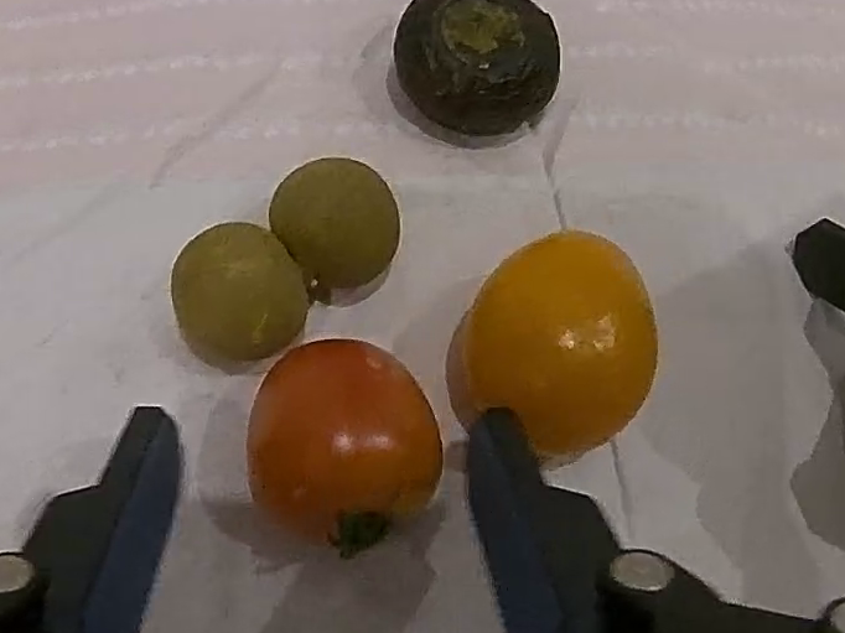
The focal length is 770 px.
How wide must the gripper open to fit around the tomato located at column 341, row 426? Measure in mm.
31 millimeters

